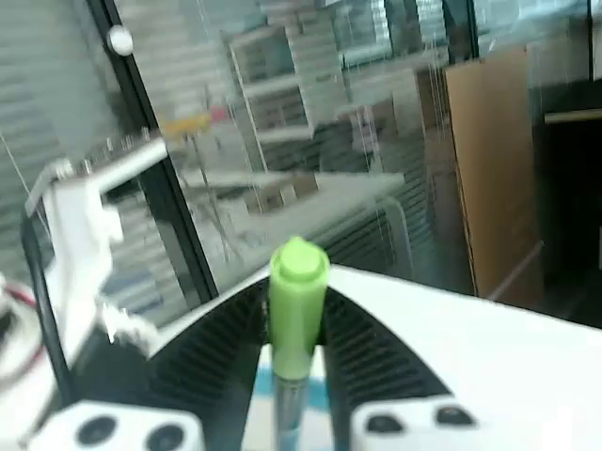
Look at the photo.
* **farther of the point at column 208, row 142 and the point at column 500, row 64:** The point at column 500, row 64.
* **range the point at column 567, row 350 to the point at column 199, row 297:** 612 mm.
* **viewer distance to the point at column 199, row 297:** 818 mm.
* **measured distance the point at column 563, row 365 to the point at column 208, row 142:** 637 mm.
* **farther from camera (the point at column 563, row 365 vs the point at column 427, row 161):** The point at column 427, row 161.
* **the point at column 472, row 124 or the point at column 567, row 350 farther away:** The point at column 472, row 124.
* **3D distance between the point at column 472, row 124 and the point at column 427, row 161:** 200 mm.
